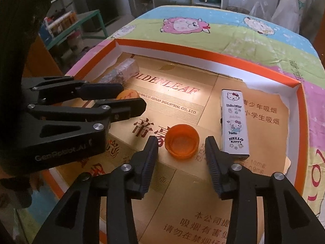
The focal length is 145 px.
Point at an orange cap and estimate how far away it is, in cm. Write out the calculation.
Location: (183, 143)
Edge pixels: (179, 160), (184, 124)
Span in pixels = sqrt((184 - 179)**2 + (160 - 124)**2) = 36 px
True span ~ 3.2 cm
Distance from the camera = focal length * true span / span in pixels = 145 * 3.2 / 36 = 12.9 cm
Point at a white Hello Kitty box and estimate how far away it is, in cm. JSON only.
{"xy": [234, 121], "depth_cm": 13.0}
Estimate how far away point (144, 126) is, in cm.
14.6
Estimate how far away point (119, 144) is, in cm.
13.4
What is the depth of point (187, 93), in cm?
17.2
